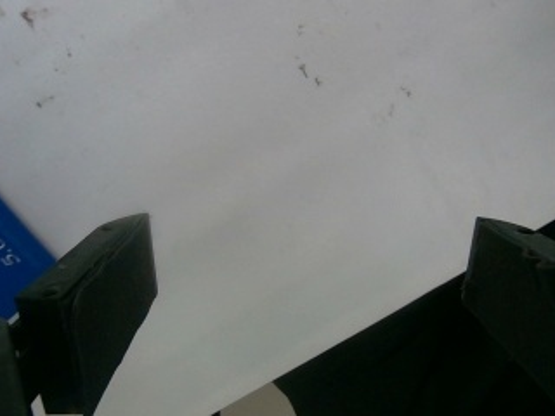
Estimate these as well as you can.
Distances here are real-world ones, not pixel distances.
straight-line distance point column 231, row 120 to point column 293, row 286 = 0.11 m
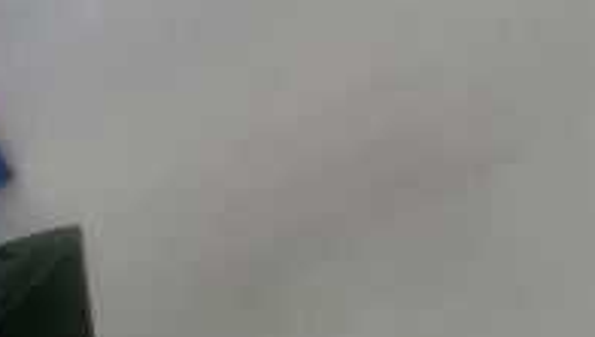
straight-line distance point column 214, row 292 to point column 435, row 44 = 0.09 m
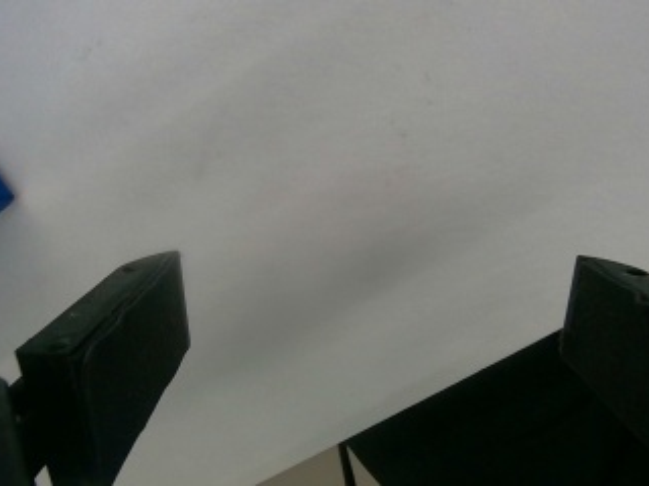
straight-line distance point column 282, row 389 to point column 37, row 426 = 0.12 m
